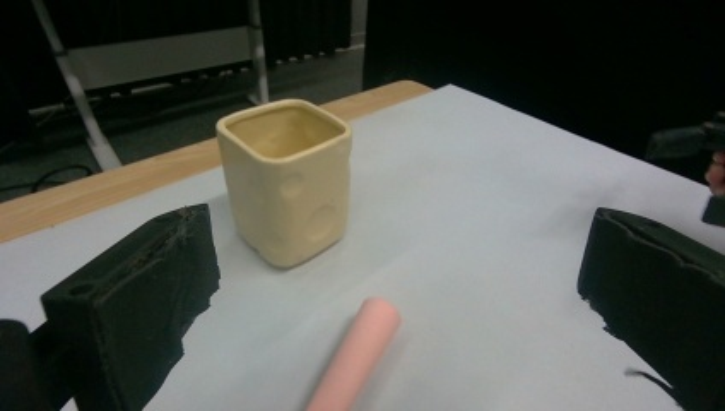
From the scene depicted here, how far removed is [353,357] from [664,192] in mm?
437

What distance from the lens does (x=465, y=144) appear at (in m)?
0.500

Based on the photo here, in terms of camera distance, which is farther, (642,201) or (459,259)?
(642,201)

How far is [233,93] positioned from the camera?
6.745 ft

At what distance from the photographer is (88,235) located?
326 mm

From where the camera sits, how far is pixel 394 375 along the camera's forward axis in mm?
248

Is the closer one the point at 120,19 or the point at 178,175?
the point at 178,175

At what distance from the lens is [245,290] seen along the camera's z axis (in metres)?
0.293

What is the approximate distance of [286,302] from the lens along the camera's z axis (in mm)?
288

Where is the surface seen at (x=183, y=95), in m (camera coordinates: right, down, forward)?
(-0.963, -0.597, 1.990)

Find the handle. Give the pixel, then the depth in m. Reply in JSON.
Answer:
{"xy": [356, 355], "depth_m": 0.230}

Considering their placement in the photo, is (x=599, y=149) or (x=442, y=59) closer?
(x=599, y=149)

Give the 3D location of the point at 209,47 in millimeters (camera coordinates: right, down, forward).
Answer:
(-669, -693, 1612)

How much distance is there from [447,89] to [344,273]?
45.2cm

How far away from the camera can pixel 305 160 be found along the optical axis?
9.84 inches

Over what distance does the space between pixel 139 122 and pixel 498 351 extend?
6.349 feet

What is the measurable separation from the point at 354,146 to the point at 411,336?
0.886 feet

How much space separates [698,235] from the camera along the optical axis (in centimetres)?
38.3
